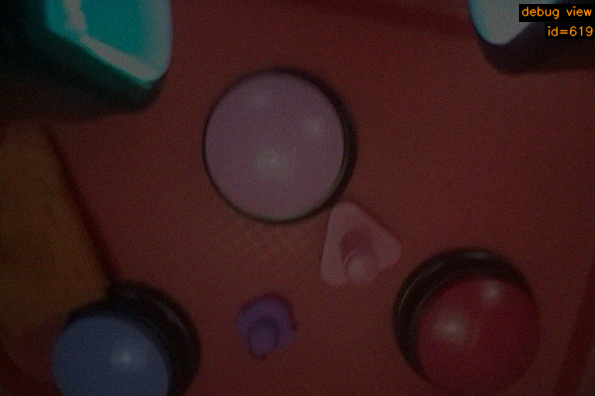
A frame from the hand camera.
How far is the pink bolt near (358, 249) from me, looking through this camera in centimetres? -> 20.4
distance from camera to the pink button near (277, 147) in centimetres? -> 21.1
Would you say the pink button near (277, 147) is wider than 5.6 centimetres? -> yes
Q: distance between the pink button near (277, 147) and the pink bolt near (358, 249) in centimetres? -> 6.5
